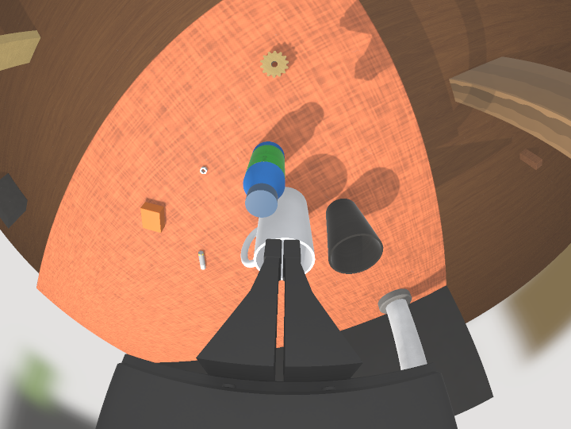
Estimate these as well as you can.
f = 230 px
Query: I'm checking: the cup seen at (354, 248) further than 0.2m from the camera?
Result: yes
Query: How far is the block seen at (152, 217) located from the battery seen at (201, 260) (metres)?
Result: I'd say 0.125m.
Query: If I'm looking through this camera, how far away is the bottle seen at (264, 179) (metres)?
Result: Around 0.216m.
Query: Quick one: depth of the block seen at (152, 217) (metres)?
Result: It's about 0.338m away.
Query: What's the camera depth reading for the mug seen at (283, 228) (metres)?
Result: Close to 0.255m.
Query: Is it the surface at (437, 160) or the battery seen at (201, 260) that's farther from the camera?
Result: The surface at (437, 160).
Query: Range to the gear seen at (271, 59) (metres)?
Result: It's about 0.211m away.
